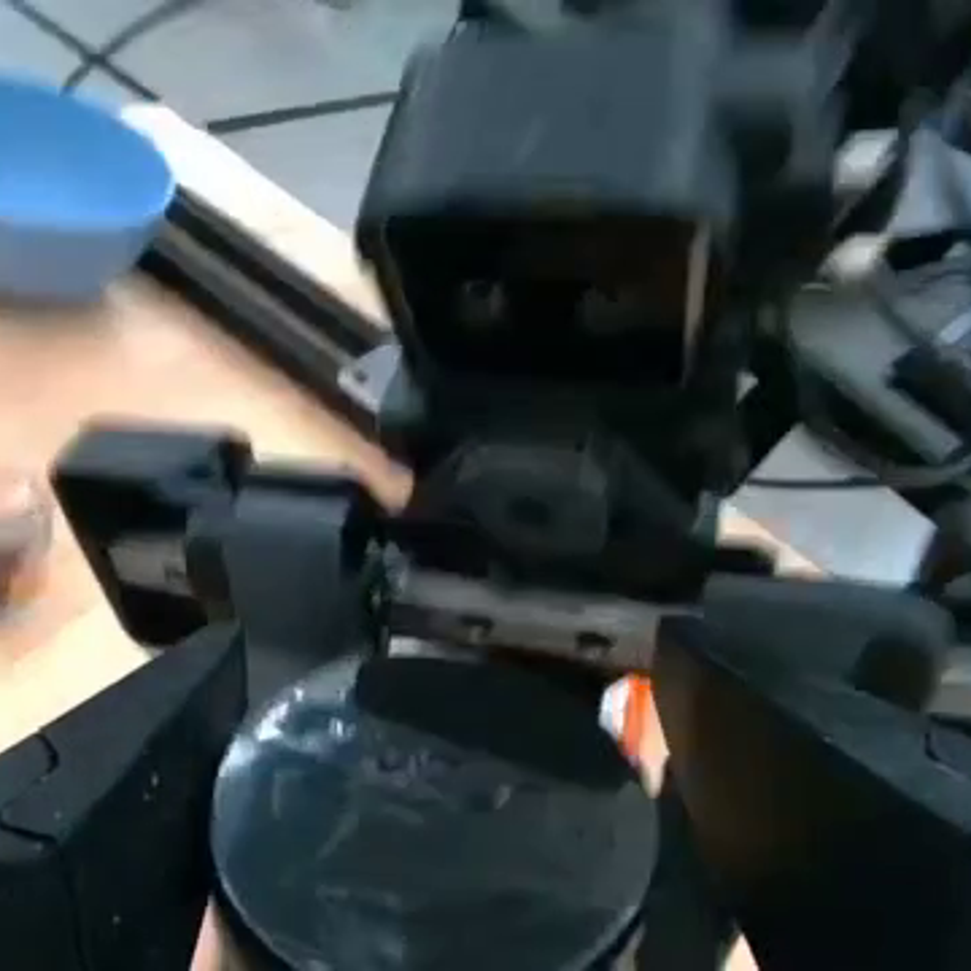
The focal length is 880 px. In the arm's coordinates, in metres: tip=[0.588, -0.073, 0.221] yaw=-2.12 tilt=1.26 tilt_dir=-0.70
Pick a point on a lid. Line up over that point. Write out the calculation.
Lid: at (424, 807)
Spot straight below the gripper: below the image
Offset right in the image ≈ -0.006 m
Offset up in the image ≈ -0.026 m (measured parallel to the ground, though from here the point appears above the landing spot)
Image right, in the arm's axes = (cos(yaw), sin(yaw)) = (cos(-2.12), sin(-2.12)) = (-0.522, -0.853)
Image up, in the arm's axes = (-sin(yaw), cos(yaw)) = (0.853, -0.522)
Move = offset right × image right + offset up × image up = -0.006 × (-0.522, -0.853) + (-0.026) × (0.853, -0.522) = (-0.019, 0.019) m
Goal = tip + move = (0.588, -0.073) + (-0.019, 0.019) = (0.569, -0.054) m
Distance to move = √((-0.019)² + 0.019²) = 0.027 m
Already lined up (within 0.02 m)? 0.027 ≥ 0.02, so no
